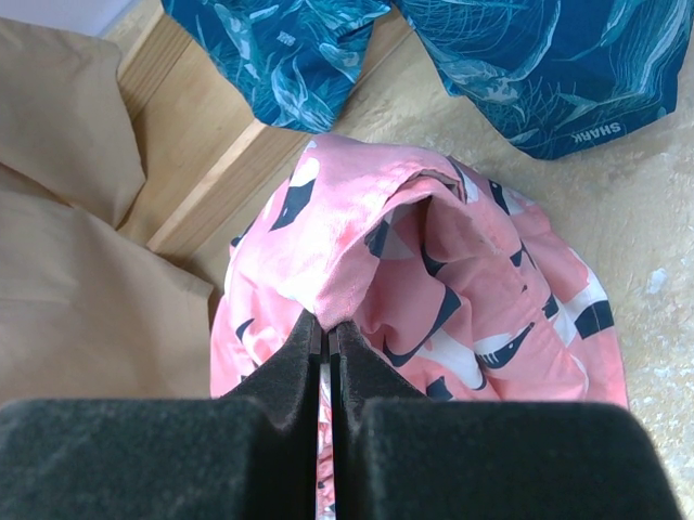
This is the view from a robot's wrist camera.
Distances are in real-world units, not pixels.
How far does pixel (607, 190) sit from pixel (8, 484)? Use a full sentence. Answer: The vector from pixel (8, 484) to pixel (607, 190) has a length of 33.3cm.
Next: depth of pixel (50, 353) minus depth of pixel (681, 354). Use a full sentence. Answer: Compared with pixel (681, 354), pixel (50, 353) is farther from the lens by 11.5cm.
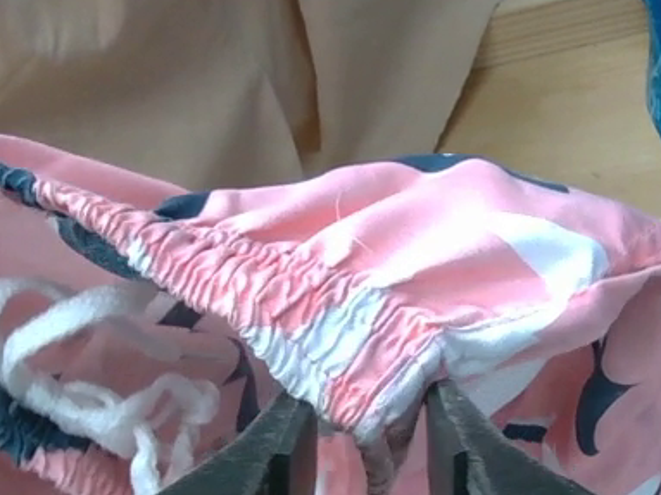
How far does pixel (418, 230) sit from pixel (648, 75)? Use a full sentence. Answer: The vector from pixel (648, 75) to pixel (418, 230) has a length of 42.7cm.
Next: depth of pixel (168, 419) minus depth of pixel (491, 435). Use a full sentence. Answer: Compared with pixel (491, 435), pixel (168, 419) is farther from the lens by 7.2cm.
